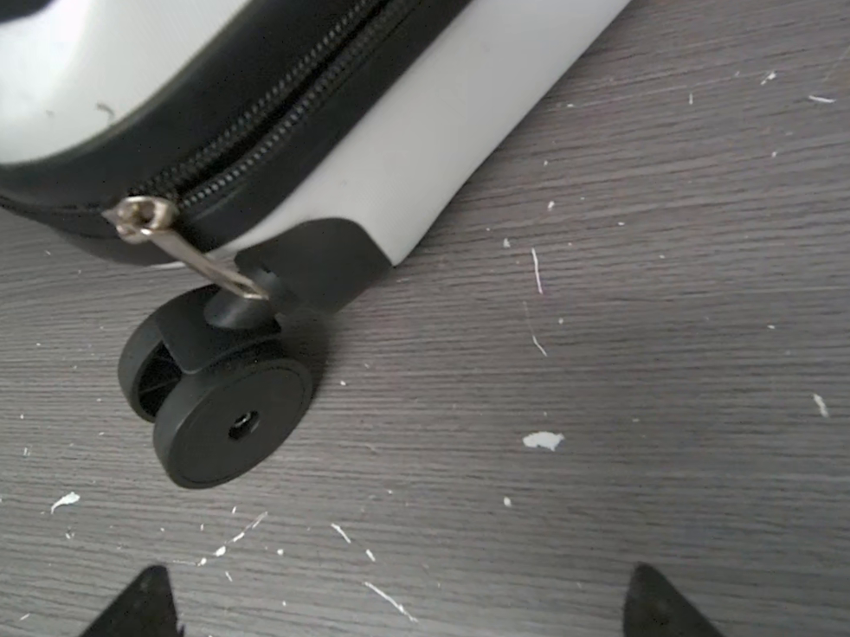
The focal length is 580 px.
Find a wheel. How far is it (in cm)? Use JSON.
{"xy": [233, 409], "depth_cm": 19.3}
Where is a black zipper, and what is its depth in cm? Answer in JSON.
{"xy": [209, 171], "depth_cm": 12.1}
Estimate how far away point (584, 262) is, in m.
0.207
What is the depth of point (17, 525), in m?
0.261
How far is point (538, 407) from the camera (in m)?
0.196
